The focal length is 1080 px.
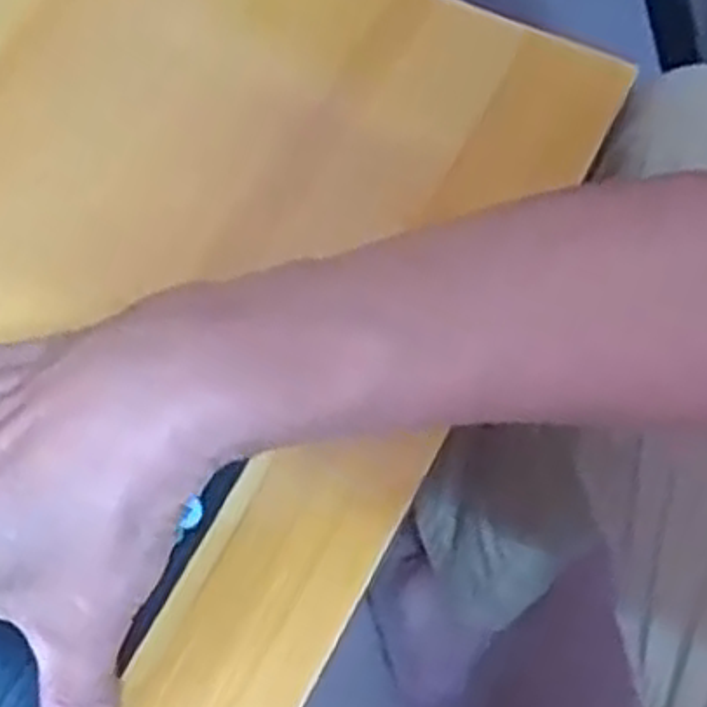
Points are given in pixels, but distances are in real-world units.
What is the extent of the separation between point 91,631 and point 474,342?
0.14 m

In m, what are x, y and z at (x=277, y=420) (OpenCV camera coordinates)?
(-0.021, 0.019, 0.290)

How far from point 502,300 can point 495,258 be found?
0.042 ft

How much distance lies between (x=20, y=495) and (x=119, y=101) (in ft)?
0.79

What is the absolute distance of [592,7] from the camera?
4.332ft

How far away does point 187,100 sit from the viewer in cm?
47.5

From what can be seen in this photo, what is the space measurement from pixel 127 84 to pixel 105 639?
0.867ft

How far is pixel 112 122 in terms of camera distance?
0.47 metres

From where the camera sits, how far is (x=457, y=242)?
30.7 cm

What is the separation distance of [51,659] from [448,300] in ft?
0.51

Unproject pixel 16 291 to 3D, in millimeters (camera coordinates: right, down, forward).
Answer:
(-129, -23, 414)

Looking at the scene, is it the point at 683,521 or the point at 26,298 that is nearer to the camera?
the point at 26,298

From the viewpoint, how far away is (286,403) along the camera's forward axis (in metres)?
0.29

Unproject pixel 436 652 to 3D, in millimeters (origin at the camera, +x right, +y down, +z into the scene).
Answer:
(60, 219, 769)

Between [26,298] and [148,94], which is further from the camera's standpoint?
[148,94]

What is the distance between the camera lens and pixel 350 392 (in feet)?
0.95

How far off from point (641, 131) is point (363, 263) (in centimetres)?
24.6

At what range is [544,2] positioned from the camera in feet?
4.34

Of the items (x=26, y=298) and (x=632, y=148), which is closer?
(x=26, y=298)

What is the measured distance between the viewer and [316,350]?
28.5 centimetres

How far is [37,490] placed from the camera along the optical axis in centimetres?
28.3
